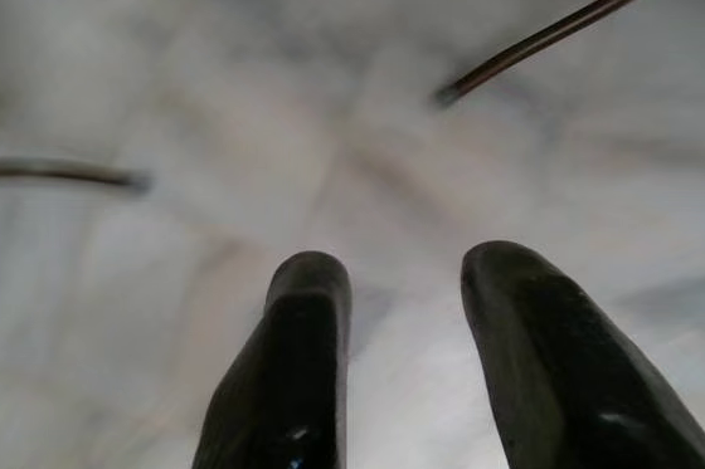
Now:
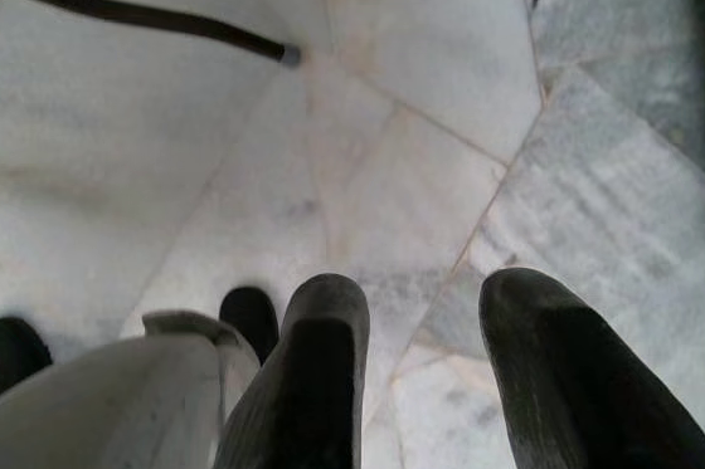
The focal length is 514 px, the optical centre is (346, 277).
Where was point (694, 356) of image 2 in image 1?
out of view
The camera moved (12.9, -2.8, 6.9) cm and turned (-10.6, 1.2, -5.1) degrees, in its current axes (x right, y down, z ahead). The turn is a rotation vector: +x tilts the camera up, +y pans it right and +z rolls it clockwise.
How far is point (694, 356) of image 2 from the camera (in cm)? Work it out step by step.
Same point in image 1: out of view, so can't triangulate
Depth by eye ≈ 68.2 cm
